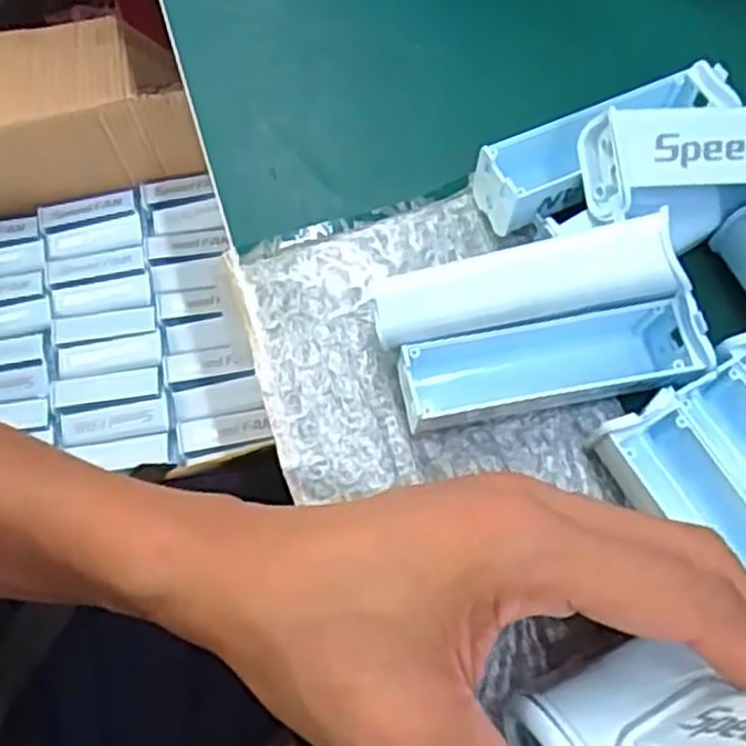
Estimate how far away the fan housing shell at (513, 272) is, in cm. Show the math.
Edge pixels: (373, 322), (674, 250)
Physical span ~ 10.2 cm
Span in the image = sqrt((674 - 373)**2 + (322 - 250)**2) = 309 px
Focal length ~ 800 px
Distance = focal length * physical span / span in the image = 800 * 10.2 / 309 = 26.4 cm
